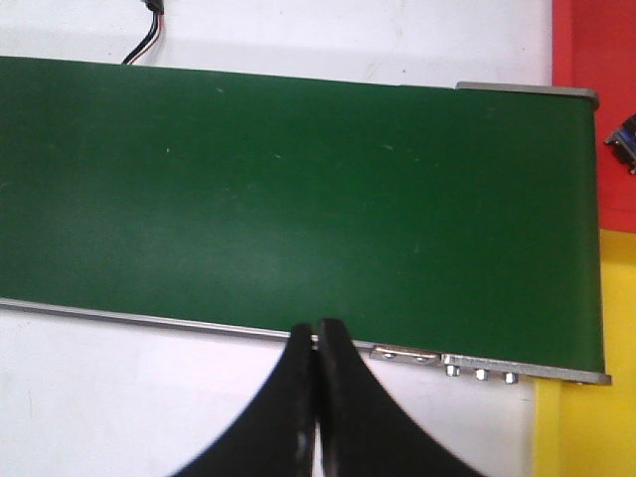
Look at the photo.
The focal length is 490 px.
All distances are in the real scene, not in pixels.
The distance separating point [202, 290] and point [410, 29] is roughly 26.1 cm.
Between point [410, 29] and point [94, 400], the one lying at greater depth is point [410, 29].
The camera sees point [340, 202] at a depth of 26.8 cm.
